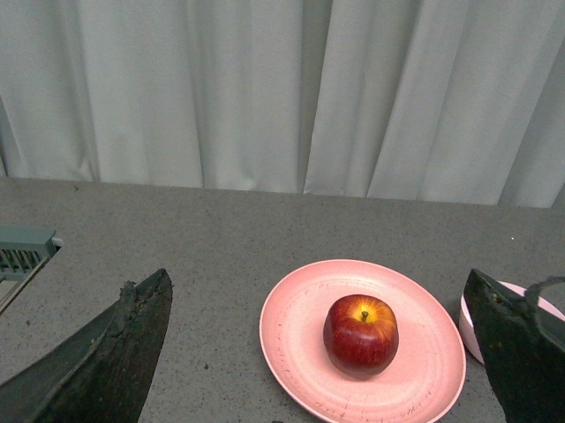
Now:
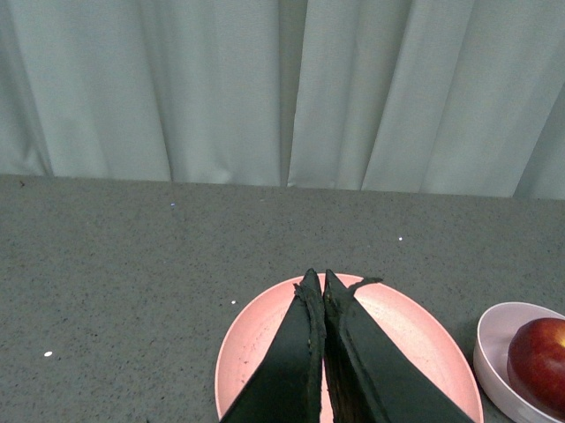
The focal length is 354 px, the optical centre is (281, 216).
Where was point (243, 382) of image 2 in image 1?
[279, 338]
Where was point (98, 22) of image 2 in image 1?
[155, 56]
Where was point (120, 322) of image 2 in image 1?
[175, 296]
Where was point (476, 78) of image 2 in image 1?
[462, 104]
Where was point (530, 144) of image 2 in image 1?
[509, 159]
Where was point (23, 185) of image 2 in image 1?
[77, 189]
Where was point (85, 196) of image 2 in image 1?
[131, 198]
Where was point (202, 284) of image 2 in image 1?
[238, 268]
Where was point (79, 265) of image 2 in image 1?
[134, 253]
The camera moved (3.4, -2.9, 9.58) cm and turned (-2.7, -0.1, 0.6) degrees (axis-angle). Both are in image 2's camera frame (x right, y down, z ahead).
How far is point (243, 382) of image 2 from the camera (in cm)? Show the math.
In image 1: (279, 338)
Lens distortion: small
With the camera's turn undone = (279, 338) rotated by (2.7, 0.1, -0.6) degrees = (281, 320)
Parallax in y = 320 - 382 = -62 px
Pixels from centre = 320 - 216 = 104 px
Depth = (focal length * move down - pixels from centre * move ahead) / parallax = (354 * (-2.9) - 104 * 9.58) / (-62) = (-1026.6 - 996.32) / (-62) = -2022.92 / (-62) = 32.6 cm
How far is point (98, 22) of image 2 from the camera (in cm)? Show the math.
In image 1: (155, 56)
Lens distortion: small
With the camera's turn undone = (155, 56) rotated by (2.7, 0.1, -0.6) degrees = (151, 37)
Parallax in x = 151 - 98 = 53 px
Pixels from centre = 151 - 281 = -130 px
Depth = (focal length * move right - pixels from centre * move ahead) / parallax = (354 * 3.4 - (-130) * 9.58) / 53 = (1203.6 - (-1245.4)) / 53 = 2449 / 53 = 46.2 cm
